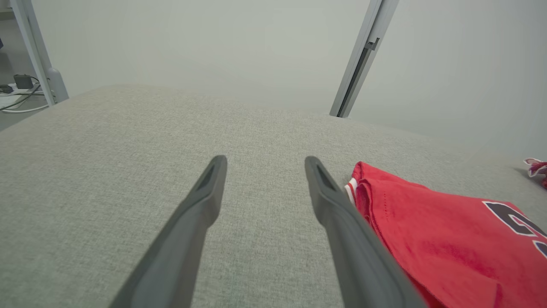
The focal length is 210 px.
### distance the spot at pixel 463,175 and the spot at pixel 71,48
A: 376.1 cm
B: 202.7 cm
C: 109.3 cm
C

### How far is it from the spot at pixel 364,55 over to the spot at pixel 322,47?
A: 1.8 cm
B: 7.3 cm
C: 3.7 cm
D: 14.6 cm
D

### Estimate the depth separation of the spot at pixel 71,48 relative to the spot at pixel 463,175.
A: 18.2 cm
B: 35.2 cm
B

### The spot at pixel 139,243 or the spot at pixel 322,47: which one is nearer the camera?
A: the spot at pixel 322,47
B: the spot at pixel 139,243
B

